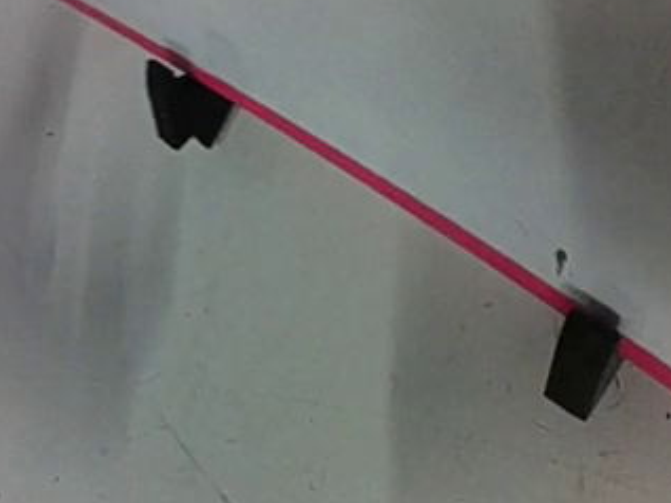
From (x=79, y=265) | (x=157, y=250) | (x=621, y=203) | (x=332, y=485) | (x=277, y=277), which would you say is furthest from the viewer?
(x=79, y=265)

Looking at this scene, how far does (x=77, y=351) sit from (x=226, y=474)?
91 mm

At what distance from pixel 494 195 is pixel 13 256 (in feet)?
0.805

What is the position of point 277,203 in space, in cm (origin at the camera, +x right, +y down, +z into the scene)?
(-2.0, -1.6, 24.9)

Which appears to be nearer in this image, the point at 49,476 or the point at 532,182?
the point at 532,182

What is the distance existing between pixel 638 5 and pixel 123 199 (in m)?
0.229

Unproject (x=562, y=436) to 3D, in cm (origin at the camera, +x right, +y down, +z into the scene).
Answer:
(6.2, 5.0, 18.7)

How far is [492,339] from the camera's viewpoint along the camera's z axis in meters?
0.203

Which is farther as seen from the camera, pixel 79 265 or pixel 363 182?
pixel 79 265

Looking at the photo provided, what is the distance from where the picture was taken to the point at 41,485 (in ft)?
0.930

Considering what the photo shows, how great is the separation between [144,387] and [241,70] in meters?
0.124

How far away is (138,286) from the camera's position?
0.274 meters

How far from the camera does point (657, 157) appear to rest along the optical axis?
118 millimetres

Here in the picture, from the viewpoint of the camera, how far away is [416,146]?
0.171 meters

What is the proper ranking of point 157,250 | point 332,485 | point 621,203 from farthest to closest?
point 157,250, point 332,485, point 621,203

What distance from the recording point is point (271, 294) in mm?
243

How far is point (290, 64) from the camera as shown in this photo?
18.8cm

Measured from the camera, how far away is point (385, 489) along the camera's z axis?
0.209m

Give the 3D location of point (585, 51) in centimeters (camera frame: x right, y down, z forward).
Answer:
(4.2, -3.4, 11.5)

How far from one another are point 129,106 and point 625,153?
0.227m

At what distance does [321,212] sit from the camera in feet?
0.785

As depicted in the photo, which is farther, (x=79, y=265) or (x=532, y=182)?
(x=79, y=265)

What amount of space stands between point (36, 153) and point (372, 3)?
0.770 feet
